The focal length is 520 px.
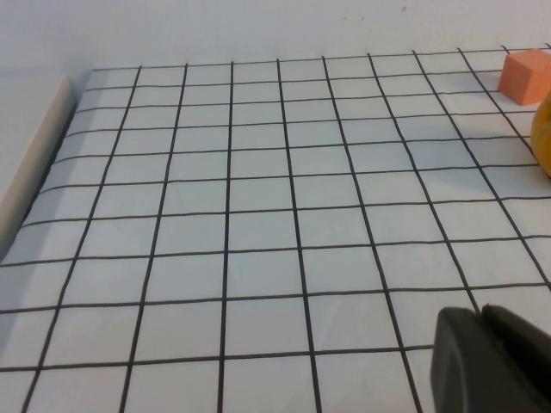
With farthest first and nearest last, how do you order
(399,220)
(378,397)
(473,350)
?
(399,220), (378,397), (473,350)

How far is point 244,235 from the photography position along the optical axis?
0.41 meters

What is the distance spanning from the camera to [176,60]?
63.9 cm

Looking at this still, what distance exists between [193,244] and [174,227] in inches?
1.06

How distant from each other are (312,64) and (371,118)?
135 mm

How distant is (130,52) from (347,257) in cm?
40.3

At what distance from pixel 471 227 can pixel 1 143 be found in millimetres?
439

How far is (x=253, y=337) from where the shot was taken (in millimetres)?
333

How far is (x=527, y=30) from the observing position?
64.2cm

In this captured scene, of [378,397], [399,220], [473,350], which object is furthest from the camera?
[399,220]

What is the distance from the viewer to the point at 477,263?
1.235ft

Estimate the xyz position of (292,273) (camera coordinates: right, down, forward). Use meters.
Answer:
(0.010, 0.044, 0.373)

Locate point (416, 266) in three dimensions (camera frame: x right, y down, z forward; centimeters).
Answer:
(9.9, 3.9, 37.6)

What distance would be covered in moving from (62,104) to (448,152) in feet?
1.38

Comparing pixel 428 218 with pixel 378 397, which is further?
pixel 428 218

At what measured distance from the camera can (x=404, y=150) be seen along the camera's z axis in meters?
0.49

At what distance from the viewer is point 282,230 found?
1.339ft

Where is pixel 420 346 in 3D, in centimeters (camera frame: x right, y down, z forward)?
(8.8, 8.3, 32.5)

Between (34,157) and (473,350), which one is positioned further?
(34,157)

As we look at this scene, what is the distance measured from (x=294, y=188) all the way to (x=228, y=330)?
15.4cm

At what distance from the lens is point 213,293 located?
36.1 centimetres

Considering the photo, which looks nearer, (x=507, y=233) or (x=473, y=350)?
(x=473, y=350)

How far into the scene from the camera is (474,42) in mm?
647
